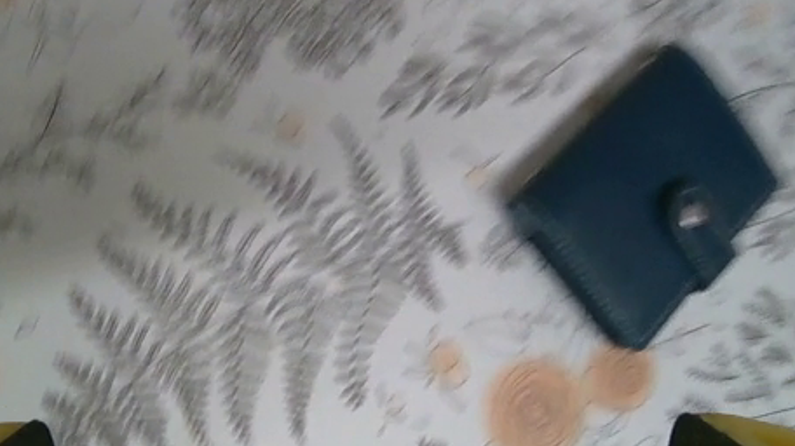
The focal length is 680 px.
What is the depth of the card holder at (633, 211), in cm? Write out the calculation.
Actual size ~ 7.8 cm
Edges: (581, 128), (722, 268)
Apparent size = sqrt((722 - 581)**2 + (268 - 128)**2) = 199 px
Distance = focal length * actual size / apparent size = 680 * 7.8 / 199 = 26.7 cm
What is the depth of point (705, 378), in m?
0.278
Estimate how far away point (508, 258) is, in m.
0.257
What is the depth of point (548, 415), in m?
0.255
